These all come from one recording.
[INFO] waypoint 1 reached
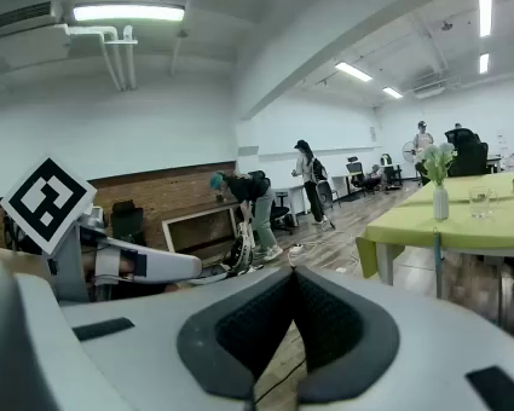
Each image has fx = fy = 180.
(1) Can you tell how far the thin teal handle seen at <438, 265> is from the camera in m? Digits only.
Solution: 0.40
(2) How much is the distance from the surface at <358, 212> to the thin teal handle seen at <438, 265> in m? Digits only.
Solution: 3.32
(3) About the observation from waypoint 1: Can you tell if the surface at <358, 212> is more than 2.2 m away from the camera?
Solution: yes
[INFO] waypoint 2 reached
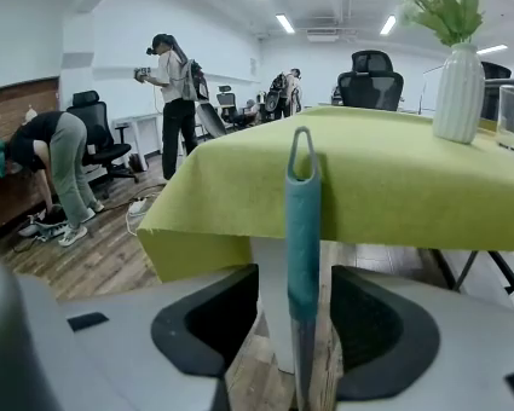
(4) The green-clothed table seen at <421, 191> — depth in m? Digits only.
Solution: 0.07
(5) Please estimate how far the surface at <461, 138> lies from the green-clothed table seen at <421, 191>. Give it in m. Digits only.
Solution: 0.17
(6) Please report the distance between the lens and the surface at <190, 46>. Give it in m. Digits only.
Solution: 2.77
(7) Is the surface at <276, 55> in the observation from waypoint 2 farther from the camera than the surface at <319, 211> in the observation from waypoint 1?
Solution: yes
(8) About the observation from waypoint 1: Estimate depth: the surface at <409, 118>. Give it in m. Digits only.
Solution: 4.09
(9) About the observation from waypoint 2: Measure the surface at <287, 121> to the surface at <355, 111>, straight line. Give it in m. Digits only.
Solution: 0.20
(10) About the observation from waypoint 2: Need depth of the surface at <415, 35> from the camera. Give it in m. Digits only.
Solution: 2.48
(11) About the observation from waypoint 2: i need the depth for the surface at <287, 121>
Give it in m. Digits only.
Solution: 0.23
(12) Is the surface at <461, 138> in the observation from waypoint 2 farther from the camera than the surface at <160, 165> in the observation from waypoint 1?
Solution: no
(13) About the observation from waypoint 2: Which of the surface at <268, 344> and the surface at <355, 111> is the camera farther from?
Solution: surface at <268, 344>
